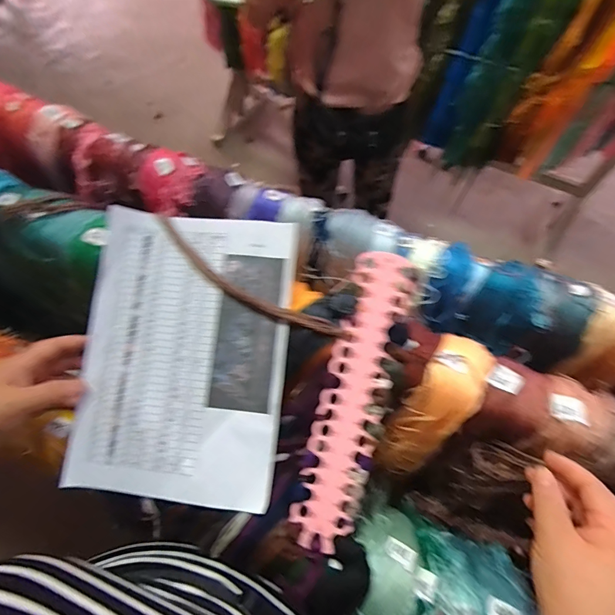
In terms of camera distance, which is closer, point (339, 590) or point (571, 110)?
point (339, 590)

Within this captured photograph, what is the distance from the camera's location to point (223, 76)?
2.280 meters

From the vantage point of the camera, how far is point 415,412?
1.198ft

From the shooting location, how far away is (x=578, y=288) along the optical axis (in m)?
0.477

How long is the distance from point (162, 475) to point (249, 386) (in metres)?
0.123

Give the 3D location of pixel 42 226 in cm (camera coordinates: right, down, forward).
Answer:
(-32.0, -9.7, 43.3)

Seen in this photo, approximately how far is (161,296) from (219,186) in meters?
0.220

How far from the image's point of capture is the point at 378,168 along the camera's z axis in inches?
50.14

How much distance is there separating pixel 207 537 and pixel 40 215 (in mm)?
408

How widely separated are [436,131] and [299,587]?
1640 millimetres

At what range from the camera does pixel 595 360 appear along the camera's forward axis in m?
0.487

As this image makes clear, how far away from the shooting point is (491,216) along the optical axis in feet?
6.160

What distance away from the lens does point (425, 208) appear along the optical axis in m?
1.883

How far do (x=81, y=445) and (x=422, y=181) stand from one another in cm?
178.5

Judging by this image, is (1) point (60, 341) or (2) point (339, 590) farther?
(1) point (60, 341)

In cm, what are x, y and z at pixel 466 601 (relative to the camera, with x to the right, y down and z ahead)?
(14.7, 27.1, 33.1)

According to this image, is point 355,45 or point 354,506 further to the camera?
point 355,45

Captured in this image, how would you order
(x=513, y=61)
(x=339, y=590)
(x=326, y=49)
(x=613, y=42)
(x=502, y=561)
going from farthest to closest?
(x=513, y=61) → (x=613, y=42) → (x=326, y=49) → (x=502, y=561) → (x=339, y=590)

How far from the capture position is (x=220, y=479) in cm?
35.6

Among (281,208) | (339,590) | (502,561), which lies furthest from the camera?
(281,208)

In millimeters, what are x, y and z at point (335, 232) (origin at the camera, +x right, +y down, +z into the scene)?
(42, -110, 524)

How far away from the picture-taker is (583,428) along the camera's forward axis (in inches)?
13.24

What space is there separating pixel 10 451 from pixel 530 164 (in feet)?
6.034
